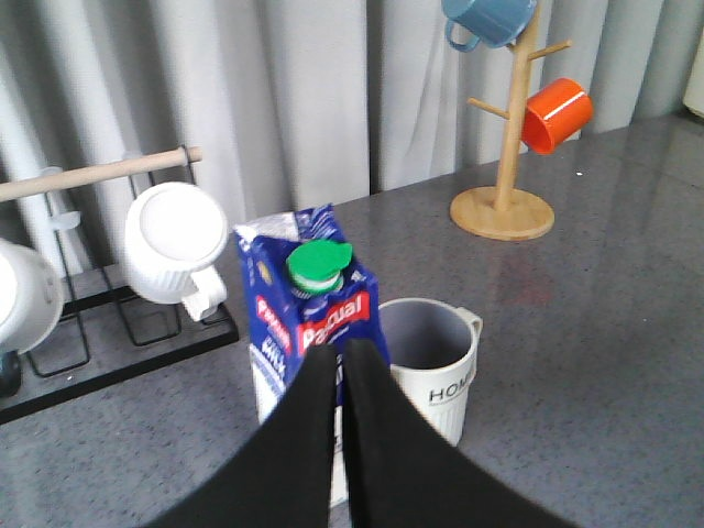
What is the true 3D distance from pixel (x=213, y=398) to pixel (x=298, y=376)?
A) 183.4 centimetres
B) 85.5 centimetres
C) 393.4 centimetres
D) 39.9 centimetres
D)
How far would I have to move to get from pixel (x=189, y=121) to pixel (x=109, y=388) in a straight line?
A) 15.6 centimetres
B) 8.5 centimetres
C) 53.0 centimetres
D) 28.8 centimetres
D)
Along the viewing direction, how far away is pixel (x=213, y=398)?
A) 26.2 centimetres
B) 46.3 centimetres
B)
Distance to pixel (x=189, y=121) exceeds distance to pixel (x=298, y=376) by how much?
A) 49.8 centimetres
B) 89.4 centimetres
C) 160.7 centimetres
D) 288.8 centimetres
A)
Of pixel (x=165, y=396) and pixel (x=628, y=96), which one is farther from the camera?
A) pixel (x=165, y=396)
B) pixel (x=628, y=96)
B)
